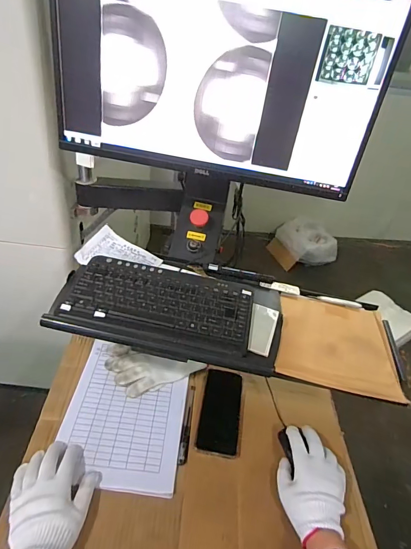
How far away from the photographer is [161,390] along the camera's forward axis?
72.1 cm

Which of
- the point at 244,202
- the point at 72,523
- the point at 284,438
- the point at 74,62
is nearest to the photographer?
the point at 72,523

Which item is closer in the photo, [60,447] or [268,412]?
[60,447]

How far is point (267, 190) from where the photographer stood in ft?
6.876

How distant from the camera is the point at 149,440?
0.649 meters

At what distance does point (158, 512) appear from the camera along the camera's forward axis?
571 mm

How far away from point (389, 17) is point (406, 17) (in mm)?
24

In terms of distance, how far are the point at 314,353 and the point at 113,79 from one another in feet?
1.893

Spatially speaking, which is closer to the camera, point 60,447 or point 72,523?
point 72,523

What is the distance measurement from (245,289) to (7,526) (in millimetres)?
502

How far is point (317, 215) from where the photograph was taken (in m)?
2.049

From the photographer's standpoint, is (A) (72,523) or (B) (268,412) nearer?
(A) (72,523)

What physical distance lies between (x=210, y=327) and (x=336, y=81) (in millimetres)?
445

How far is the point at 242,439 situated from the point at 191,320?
24.8 centimetres

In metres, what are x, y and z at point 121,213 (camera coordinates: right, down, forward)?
(-0.352, -0.261, 1.495)

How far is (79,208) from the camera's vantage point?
862mm

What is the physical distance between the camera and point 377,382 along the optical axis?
1.875ft

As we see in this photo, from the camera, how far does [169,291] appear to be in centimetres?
63.9

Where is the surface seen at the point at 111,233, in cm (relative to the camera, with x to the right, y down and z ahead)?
(-19.8, -8.8, 75.5)

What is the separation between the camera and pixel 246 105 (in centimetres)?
58.3

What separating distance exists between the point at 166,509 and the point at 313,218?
1782 millimetres

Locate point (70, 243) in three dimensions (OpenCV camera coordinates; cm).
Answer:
(-33.8, -7.9, 89.6)

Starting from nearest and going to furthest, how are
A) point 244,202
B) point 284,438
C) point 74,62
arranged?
1. point 74,62
2. point 284,438
3. point 244,202
